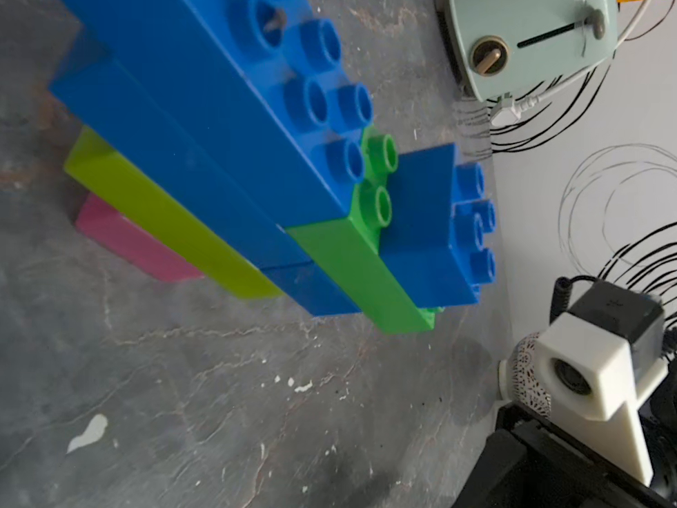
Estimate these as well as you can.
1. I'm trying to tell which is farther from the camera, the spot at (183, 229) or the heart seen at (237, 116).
The spot at (183, 229)
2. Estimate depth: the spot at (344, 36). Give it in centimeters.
Approx. 29.1 centimeters
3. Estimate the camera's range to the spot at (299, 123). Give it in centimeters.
Approx. 9.0 centimeters
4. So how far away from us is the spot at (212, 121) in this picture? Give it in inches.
Approx. 3.5 inches
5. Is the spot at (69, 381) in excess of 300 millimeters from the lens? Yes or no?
No
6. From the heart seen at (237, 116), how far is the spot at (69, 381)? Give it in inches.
Approx. 3.3 inches
